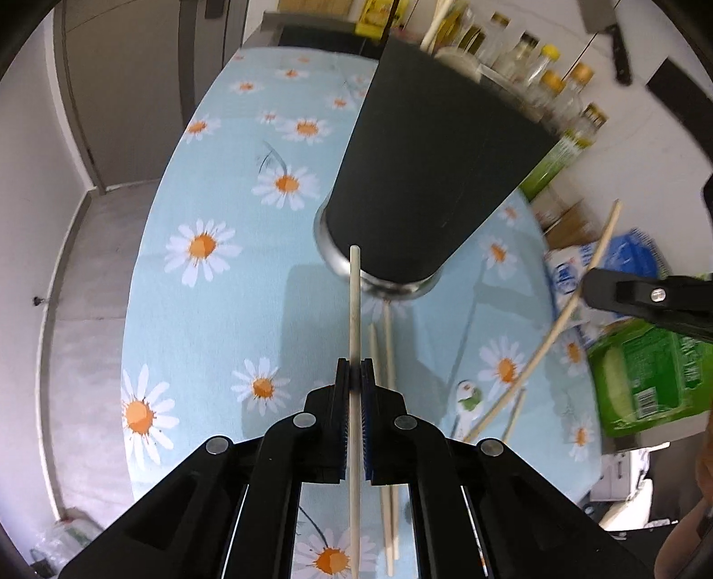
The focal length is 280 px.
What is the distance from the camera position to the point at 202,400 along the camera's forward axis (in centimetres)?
14.5

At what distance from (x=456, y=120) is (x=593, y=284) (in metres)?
0.093

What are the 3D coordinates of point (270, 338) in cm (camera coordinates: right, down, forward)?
(-5.7, 3.2, 17.6)

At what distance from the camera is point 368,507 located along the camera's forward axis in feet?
0.462

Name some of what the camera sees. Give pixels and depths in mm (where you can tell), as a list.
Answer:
- pale wooden chopstick (354, 307): 136 mm
- black utensil holder (427, 176): 124 mm
- cleaver (609, 29)
- daisy tablecloth (210, 312): 171 mm

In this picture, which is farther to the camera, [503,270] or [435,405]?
[503,270]

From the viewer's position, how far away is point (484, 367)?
0.697ft

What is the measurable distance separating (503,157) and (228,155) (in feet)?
0.827

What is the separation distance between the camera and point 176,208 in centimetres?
19.7

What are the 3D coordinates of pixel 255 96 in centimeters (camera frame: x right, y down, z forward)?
(-14.2, -27.4, 30.6)

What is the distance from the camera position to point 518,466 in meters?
0.053

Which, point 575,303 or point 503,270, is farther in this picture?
point 503,270

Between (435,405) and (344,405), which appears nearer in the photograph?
(344,405)

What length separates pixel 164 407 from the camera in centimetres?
13.4

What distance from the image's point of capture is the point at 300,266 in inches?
8.14

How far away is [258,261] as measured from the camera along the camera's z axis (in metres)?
0.199

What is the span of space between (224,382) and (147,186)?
1607 mm

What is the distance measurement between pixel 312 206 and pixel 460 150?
0.155m
